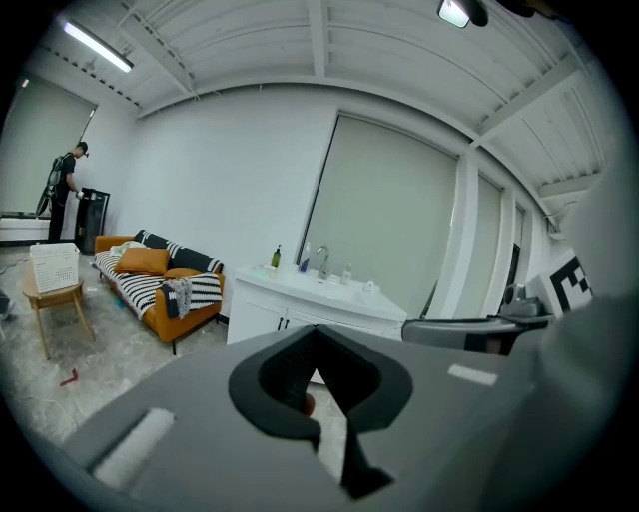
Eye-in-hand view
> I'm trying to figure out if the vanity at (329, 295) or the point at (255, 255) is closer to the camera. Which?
vanity at (329, 295)
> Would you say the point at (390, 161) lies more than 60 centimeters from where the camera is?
yes
